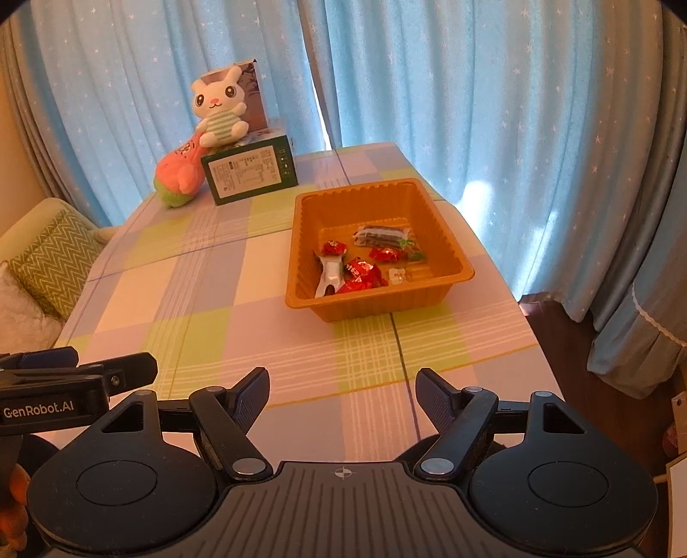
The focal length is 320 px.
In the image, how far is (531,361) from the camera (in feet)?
1.044

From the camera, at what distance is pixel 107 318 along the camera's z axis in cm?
48.0

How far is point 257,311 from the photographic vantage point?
441 millimetres

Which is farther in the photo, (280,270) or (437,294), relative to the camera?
(280,270)

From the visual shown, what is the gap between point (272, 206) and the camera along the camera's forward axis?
0.653m

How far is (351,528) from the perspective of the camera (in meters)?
0.042

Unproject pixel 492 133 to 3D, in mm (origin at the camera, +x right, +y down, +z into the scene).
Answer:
(460, -501, 815)

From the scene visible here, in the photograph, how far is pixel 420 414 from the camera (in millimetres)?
303

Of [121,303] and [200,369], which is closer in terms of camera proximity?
[200,369]

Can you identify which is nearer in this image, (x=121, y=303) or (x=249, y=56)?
(x=121, y=303)

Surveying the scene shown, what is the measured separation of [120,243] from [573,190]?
1392mm

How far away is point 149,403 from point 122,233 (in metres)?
0.849

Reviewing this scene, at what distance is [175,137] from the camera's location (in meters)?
0.919

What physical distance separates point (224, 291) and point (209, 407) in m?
0.429

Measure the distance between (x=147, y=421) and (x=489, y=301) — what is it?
40.5cm

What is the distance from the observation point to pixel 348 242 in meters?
0.522

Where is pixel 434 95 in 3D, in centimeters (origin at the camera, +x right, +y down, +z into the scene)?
(26.8, -57.9, 76.7)
